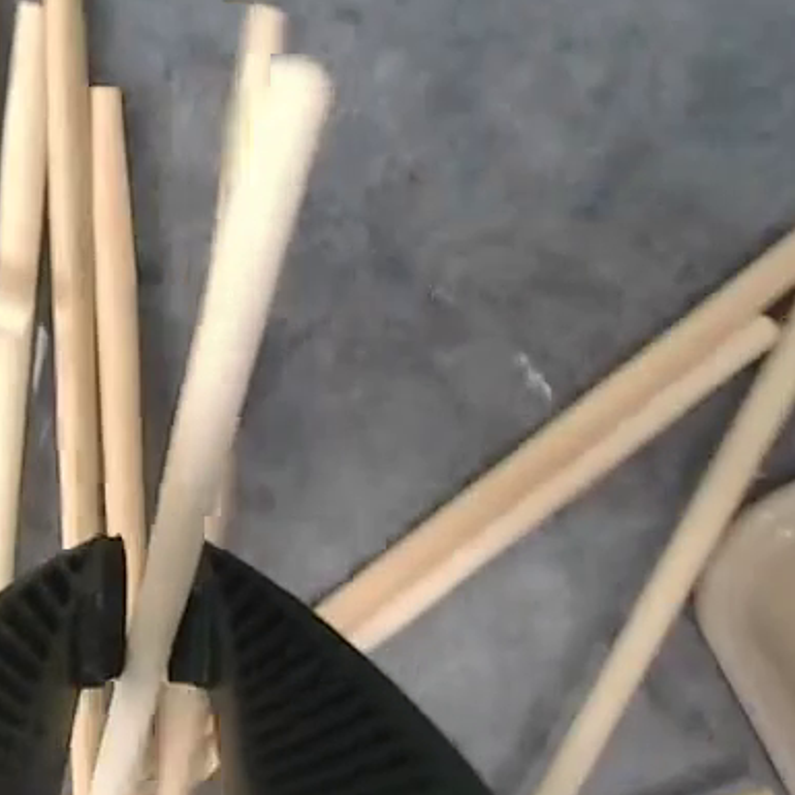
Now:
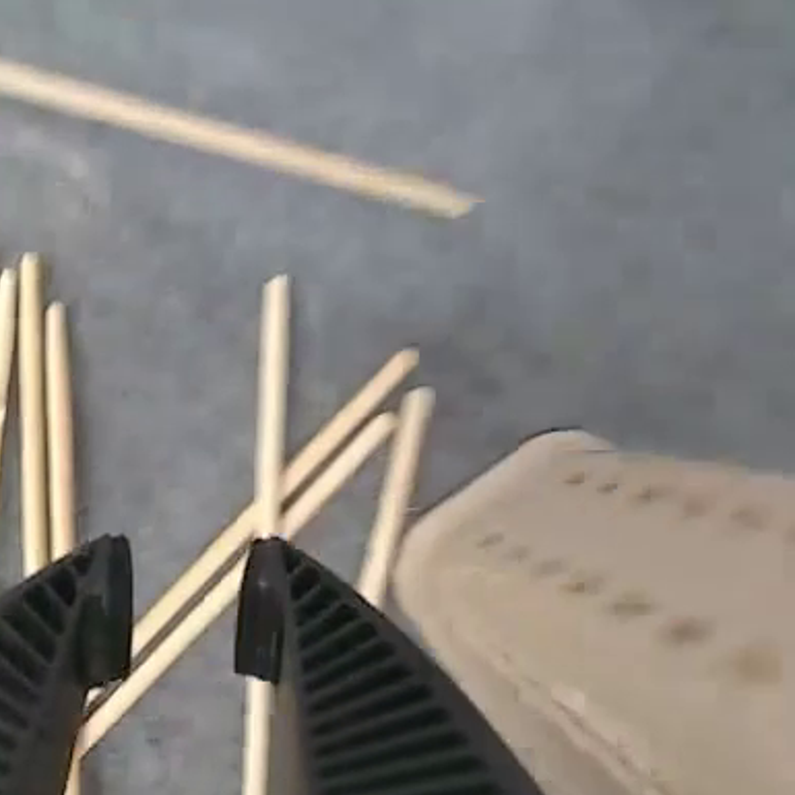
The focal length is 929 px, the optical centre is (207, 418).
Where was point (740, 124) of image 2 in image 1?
out of view
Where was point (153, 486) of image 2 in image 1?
[306, 435]
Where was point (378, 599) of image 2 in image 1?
[678, 623]
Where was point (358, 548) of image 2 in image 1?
[656, 540]
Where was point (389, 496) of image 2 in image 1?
[728, 458]
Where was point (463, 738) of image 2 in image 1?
on the gripper
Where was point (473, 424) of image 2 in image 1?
out of view
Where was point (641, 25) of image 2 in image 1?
out of view
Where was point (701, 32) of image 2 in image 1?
out of view
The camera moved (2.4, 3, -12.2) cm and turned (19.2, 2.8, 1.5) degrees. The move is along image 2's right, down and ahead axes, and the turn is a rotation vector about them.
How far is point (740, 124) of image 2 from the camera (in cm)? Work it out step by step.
In image 1: out of view, so can't triangulate
Estimated depth ≈ 26.8 cm
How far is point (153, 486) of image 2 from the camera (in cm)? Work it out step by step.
In image 1: (306, 435)
Lens distortion: small
With the camera's turn undone = (306, 435) rotated by (-19.2, -2.8, -1.5) degrees = (270, 758)
Parallax in y = 758 - 486 = 272 px
Pixels from centre = 758 - 418 = 340 px
Depth = (focal length · move down - pixels from centre · move ahead) / parallax = (929 · 3 - 340 · (-12.2)) / 272 = (2787 - (-4148)) / 272 = 6935 / 272 = 25.5 cm
